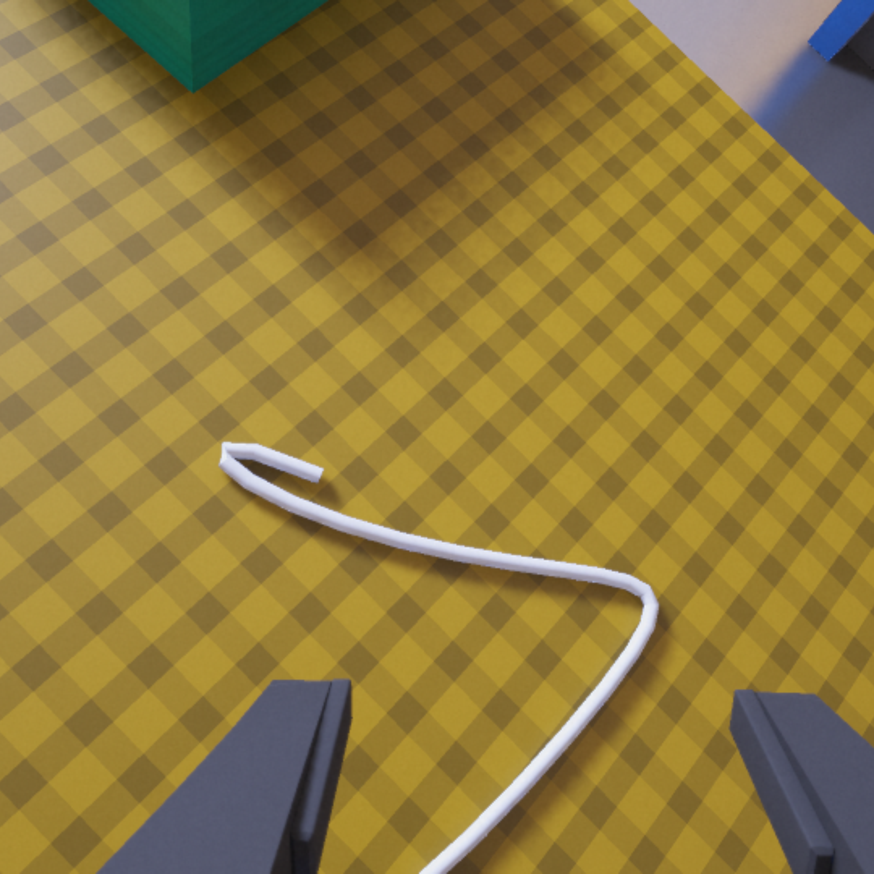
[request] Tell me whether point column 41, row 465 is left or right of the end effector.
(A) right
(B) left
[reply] (B)
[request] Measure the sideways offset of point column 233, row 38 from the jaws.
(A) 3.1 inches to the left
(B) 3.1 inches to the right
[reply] (A)
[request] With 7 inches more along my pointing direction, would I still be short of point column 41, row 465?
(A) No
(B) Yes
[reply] (A)
